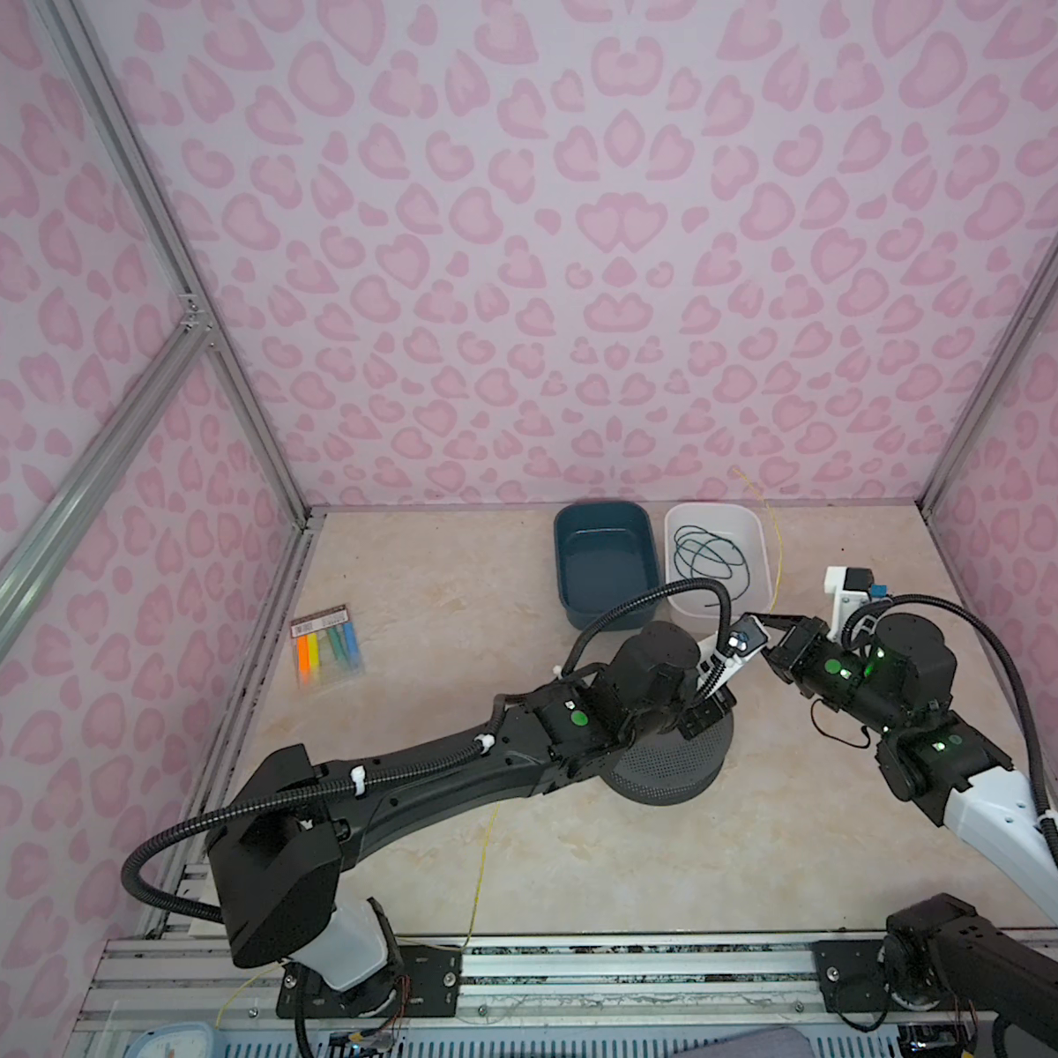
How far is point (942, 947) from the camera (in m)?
0.62
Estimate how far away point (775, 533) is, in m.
1.20
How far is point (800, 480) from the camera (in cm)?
122.7
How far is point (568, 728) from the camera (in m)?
0.56
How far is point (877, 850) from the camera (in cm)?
84.5
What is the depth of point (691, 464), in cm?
120.5
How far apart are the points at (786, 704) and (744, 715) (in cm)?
6.8
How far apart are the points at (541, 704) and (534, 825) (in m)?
0.38
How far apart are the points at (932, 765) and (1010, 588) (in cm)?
64.4
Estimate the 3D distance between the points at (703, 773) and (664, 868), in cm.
12.8
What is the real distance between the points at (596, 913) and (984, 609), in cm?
81.8
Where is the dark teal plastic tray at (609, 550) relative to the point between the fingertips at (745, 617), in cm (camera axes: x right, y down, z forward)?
-14.1, -8.6, 40.1
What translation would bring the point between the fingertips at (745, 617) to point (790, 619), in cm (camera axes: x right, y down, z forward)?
3.8, -0.2, -4.7
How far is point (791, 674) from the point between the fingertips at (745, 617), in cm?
11.1
